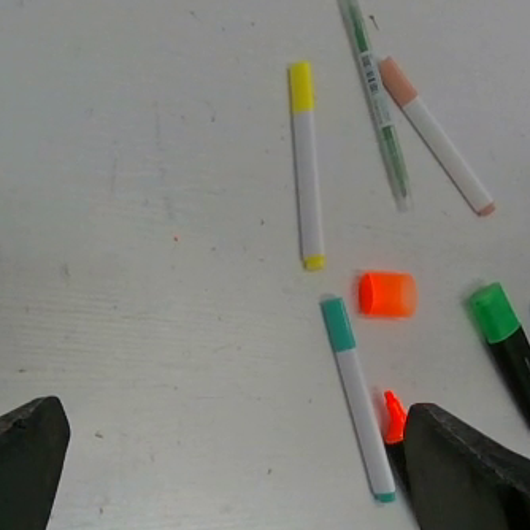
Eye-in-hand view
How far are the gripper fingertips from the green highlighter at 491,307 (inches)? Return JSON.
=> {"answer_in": 11.8}
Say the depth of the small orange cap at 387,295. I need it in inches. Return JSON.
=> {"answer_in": 14.5}
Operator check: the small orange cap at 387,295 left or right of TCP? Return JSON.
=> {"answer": "right"}
